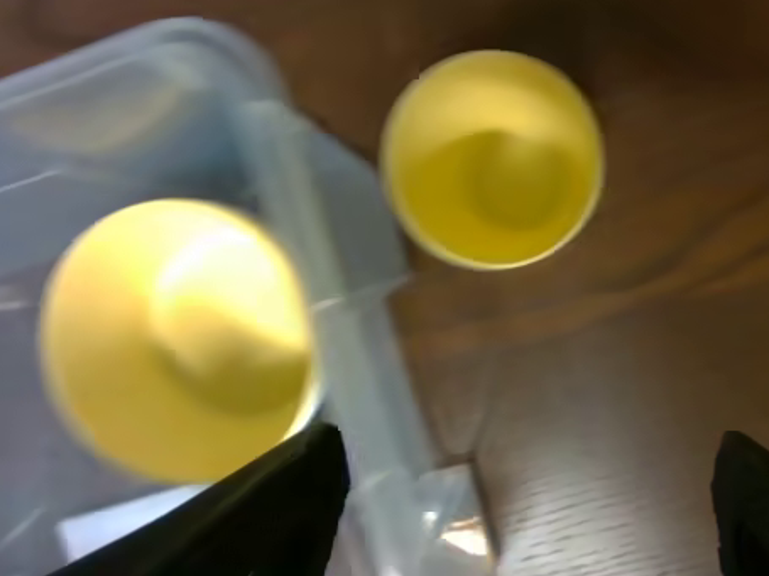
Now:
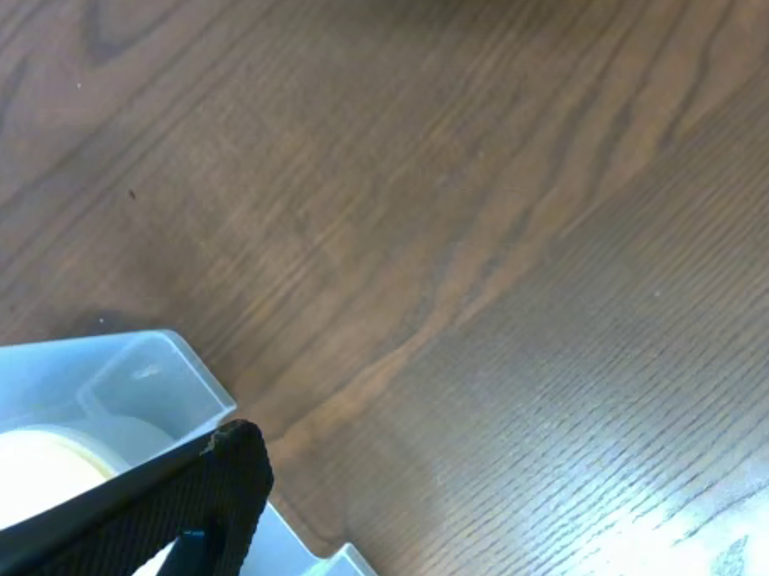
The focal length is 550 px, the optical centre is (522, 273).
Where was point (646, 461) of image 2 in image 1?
out of view
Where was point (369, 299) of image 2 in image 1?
[611, 232]
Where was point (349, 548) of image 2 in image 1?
[467, 470]
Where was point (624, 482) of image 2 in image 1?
out of view
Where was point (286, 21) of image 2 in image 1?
out of view
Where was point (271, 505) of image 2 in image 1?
[402, 396]
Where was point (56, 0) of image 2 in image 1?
out of view
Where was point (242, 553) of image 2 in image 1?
on the gripper
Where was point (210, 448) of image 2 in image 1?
on the gripper
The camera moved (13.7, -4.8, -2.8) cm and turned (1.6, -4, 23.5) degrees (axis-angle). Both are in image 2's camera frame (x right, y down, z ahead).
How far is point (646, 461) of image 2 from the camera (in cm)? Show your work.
In image 1: out of view, so can't triangulate
Estimated depth ≈ 28.9 cm
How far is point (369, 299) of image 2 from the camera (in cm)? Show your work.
In image 1: (611, 232)
Lens distortion: small
With the camera's turn undone = (611, 232) rotated by (-1.6, 4, -23.5) degrees = (629, 206)
Disparity in x = 629 - 369 = 260 px
Pixels from centre = 629 - 522 = 107 px
Depth = (focal length * move right - pixels from centre * move ahead) / disparity = (550 * 13.7 - 107 * (-2.8)) / 260 = (7535 - (-299.6)) / 260 = 7834.6 / 260 = 30.1 cm
